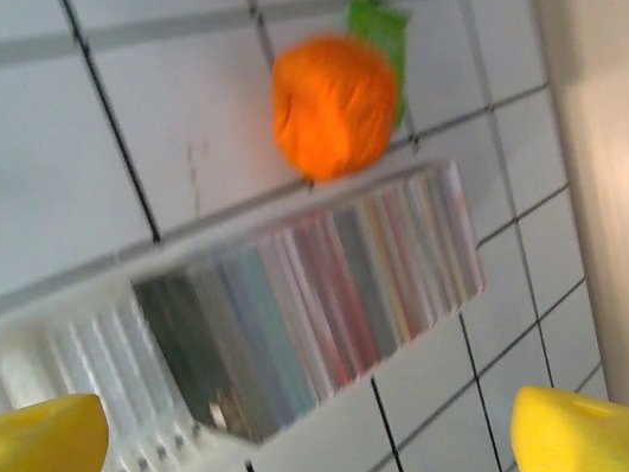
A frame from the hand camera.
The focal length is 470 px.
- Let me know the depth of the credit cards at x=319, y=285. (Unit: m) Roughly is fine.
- 0.22 metres
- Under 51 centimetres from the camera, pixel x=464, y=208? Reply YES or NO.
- YES
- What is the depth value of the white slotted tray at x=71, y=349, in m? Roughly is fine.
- 0.21 metres
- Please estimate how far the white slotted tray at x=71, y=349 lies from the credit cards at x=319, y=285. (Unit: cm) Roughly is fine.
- 12 centimetres
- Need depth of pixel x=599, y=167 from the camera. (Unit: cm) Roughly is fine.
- 48 centimetres
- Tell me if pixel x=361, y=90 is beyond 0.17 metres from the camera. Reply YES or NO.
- YES
